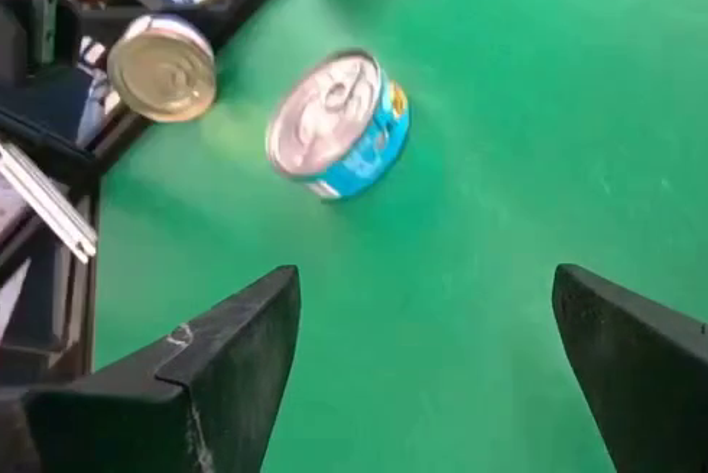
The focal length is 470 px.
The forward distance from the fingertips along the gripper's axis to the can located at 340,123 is 15.7 centimetres.
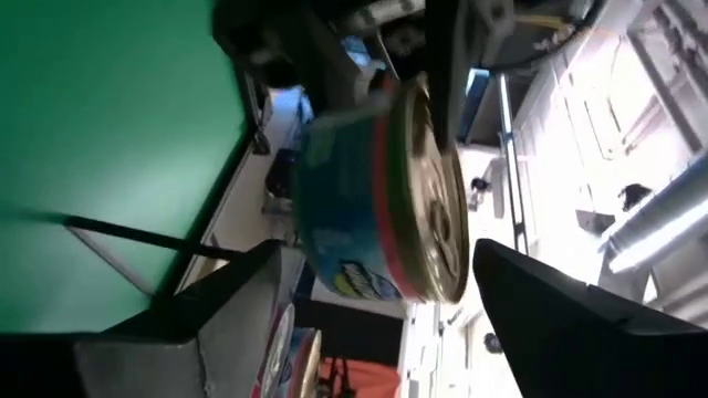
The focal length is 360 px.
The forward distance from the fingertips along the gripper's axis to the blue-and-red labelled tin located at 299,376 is 17.6 centimetres.
